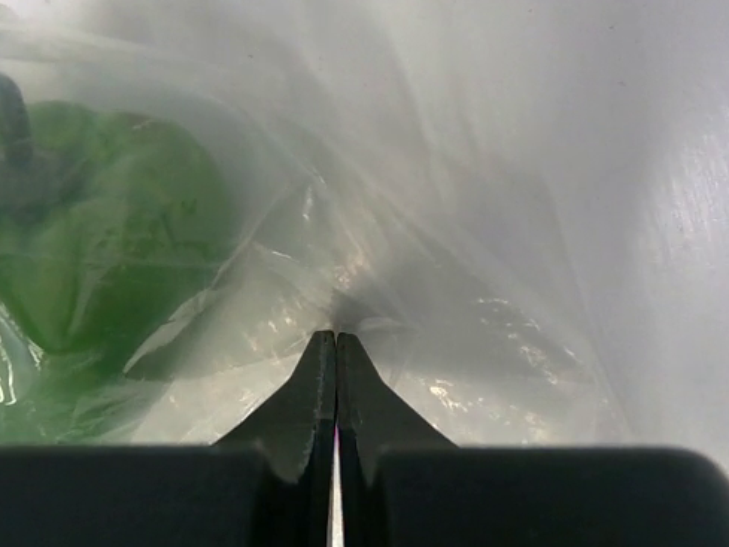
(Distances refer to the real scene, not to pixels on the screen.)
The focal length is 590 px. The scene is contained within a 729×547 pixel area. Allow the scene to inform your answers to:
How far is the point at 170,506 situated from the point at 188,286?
0.098 metres

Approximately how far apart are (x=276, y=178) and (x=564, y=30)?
2.69 inches

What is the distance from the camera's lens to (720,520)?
3.3 centimetres

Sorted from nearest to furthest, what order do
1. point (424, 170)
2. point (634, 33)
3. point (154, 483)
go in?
point (154, 483)
point (634, 33)
point (424, 170)

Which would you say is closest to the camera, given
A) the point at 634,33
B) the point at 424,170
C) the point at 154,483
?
the point at 154,483

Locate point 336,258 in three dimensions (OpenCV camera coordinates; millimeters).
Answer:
(-7, -4, 139)

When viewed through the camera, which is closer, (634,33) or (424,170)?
(634,33)

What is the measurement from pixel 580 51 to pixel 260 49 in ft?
0.225

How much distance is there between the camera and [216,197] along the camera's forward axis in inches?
5.28

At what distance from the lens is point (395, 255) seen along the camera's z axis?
0.444ft

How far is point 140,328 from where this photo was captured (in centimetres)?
11.7

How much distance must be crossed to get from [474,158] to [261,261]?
0.056 m

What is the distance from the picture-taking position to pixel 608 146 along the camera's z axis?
117 millimetres

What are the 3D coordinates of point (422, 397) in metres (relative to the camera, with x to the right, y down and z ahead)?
(0.014, 0.031, 0.147)

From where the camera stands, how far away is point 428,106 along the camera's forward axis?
0.125 meters

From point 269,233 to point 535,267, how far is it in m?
0.062

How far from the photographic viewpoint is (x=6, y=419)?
111mm

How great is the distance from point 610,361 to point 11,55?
16.7cm

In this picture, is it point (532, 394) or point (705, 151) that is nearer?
point (705, 151)

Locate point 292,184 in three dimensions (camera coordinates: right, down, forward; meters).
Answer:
(-0.017, -0.021, 0.136)

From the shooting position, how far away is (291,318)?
146 millimetres

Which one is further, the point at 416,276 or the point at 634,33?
the point at 416,276

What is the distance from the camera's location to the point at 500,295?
13.4cm
